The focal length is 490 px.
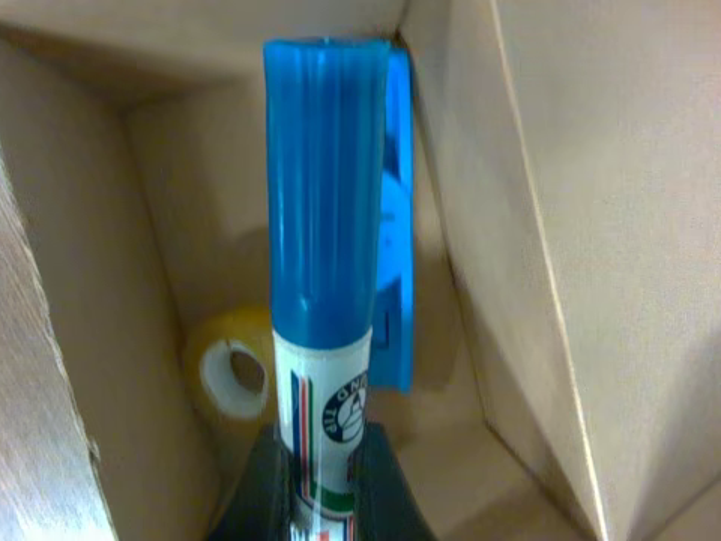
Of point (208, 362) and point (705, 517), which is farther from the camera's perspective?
point (208, 362)

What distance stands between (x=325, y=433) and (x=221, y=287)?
16.3 cm

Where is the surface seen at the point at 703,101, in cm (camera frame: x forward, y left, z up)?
(17.4, -11.7, 5.8)

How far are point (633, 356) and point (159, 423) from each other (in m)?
0.161

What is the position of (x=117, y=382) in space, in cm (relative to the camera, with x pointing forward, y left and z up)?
(15.3, 7.9, -3.6)

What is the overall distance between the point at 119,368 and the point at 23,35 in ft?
0.347

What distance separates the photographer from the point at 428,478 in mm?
208

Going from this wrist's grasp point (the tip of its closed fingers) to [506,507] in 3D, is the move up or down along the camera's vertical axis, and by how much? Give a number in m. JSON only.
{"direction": "down", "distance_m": 0.050}

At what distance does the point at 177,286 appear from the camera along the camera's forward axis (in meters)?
0.224

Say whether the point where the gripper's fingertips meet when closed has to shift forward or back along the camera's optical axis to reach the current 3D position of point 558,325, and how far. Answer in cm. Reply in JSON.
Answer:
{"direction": "forward", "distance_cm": 4.2}

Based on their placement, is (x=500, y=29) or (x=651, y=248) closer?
(x=500, y=29)

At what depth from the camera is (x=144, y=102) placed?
0.214m

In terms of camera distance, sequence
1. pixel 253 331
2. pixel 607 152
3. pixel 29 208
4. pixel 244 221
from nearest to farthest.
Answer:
pixel 29 208
pixel 607 152
pixel 253 331
pixel 244 221

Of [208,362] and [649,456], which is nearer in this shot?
[649,456]

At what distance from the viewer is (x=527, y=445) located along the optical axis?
0.186 meters

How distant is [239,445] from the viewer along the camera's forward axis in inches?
8.98

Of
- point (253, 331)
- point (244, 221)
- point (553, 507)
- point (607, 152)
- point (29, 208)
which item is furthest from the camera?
point (244, 221)

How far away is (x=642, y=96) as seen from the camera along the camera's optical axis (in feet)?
0.515

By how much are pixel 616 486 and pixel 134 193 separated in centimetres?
20.6

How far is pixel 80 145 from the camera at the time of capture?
0.547ft

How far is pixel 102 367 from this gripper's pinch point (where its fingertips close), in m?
0.089

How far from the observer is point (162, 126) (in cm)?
21.8

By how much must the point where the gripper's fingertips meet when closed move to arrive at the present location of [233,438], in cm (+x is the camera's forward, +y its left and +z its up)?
(13.3, 5.3, -4.5)

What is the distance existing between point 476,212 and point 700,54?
92 mm

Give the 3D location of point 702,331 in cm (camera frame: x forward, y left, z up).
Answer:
(16.8, -11.2, -2.0)

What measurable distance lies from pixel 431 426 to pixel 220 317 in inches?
4.52

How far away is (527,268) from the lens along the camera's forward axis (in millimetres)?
147
